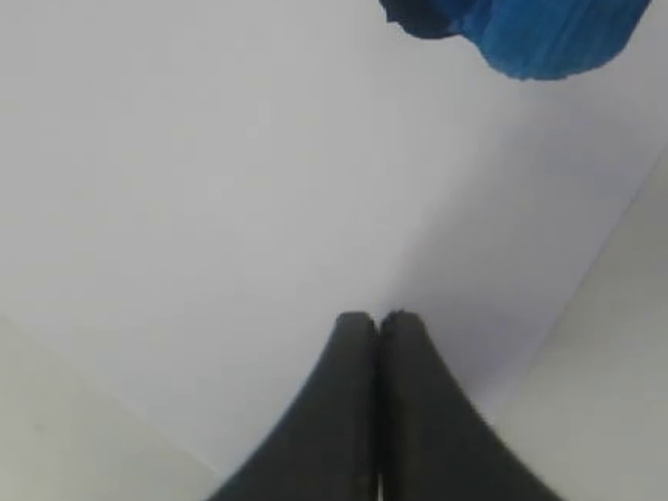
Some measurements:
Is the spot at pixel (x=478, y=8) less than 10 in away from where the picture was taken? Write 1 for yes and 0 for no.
1
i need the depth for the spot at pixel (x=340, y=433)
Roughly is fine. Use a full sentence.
The distance from the camera to the spot at pixel (x=340, y=433) is 3 in.
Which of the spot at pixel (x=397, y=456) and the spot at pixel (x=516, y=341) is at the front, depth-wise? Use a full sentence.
Between the spot at pixel (x=397, y=456) and the spot at pixel (x=516, y=341), the one more in the foreground is the spot at pixel (x=397, y=456).
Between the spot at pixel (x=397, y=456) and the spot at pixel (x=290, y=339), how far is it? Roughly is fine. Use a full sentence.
The spot at pixel (x=397, y=456) lies at a distance from the spot at pixel (x=290, y=339) of about 2 in.
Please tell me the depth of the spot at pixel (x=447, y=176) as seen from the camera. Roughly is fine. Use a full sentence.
Measured from the camera, the spot at pixel (x=447, y=176) is 5 in away.
